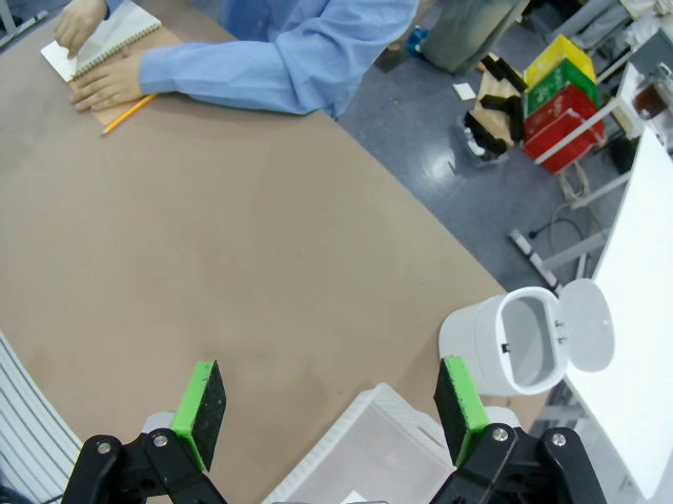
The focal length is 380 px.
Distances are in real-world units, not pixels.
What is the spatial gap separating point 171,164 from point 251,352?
0.288m

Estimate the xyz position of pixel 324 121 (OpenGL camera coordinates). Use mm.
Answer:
(-19, 229, -592)

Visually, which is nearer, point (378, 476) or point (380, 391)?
point (380, 391)

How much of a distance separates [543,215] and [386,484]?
1.907m

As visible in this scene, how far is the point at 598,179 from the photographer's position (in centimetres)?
221.5

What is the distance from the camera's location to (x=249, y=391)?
0.450 metres

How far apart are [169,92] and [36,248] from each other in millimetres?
317

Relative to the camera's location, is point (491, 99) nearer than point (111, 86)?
No

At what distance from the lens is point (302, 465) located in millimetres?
415

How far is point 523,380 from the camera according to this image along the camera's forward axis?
1.562 feet

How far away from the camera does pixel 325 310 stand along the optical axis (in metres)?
0.505

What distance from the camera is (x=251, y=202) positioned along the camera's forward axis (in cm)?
52.0

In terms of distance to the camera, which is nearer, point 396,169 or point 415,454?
point 415,454

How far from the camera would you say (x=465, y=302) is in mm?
568

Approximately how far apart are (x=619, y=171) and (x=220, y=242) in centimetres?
309.6

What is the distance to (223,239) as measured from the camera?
0.495 m

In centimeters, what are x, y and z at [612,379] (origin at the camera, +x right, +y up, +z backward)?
(57.9, -24.6, -62.6)
